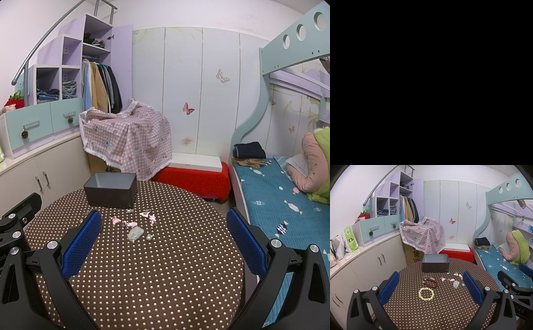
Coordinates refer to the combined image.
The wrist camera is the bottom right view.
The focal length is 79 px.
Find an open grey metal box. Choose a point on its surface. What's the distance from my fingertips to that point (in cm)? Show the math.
Where the fingertips would meet: at (431, 270), depth ≈ 13.1 cm
Open grey metal box: at (435, 264), depth ≈ 39.9 cm
Ahead = object depth - fingertip depth = 39.9 - 13.1 = 26.8 cm
Right of the fingertips ≈ 1.9 cm
Down from the fingertips ≈ 4.0 cm
Distance = √(ahead² + right² + down²) = √(26.8² + 1.9² + 4.0²) = 27.2 cm
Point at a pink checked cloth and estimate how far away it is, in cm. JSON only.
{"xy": [422, 236], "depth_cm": 100.6}
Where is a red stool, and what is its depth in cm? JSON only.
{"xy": [457, 254], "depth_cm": 144.7}
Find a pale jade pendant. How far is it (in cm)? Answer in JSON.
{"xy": [456, 284], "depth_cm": 32.5}
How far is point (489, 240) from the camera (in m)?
1.47
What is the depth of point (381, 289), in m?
0.06
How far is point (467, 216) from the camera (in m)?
1.42
